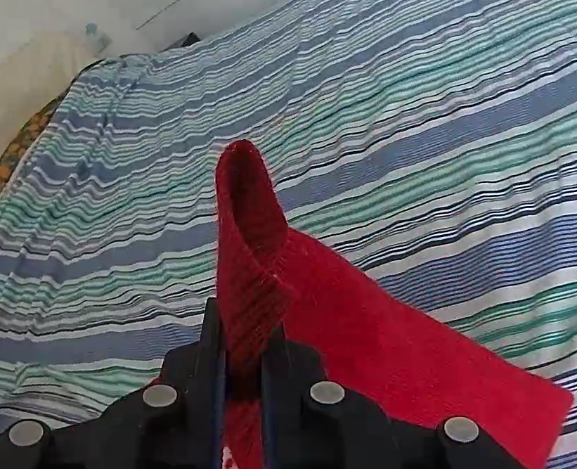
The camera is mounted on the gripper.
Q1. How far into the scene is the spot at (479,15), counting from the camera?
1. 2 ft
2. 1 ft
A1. 1. 2 ft

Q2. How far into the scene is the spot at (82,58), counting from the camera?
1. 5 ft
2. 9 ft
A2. 1. 5 ft

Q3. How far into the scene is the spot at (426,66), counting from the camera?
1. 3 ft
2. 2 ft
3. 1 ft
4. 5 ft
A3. 2. 2 ft

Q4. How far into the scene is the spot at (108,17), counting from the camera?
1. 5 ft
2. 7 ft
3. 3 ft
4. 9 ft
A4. 2. 7 ft

